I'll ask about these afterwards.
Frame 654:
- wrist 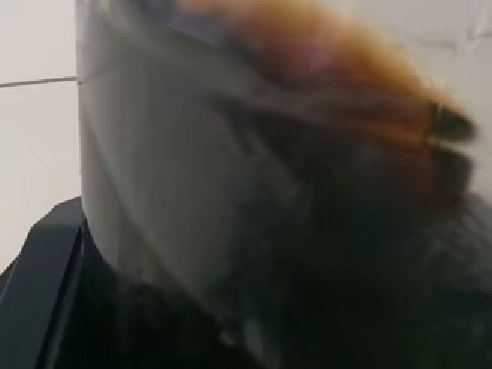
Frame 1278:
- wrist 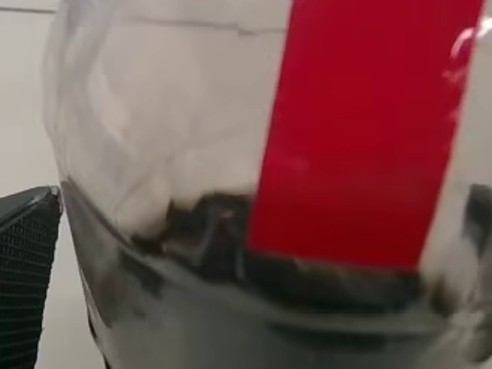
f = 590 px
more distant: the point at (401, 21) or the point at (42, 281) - The point at (42, 281).
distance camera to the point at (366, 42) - 6.8 centimetres.
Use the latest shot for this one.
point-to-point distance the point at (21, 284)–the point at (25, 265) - 0.3 centimetres.
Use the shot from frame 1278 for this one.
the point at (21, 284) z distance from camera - 7.9 centimetres.
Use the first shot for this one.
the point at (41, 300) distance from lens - 6.5 centimetres.
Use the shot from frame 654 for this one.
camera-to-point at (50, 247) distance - 7.1 centimetres.
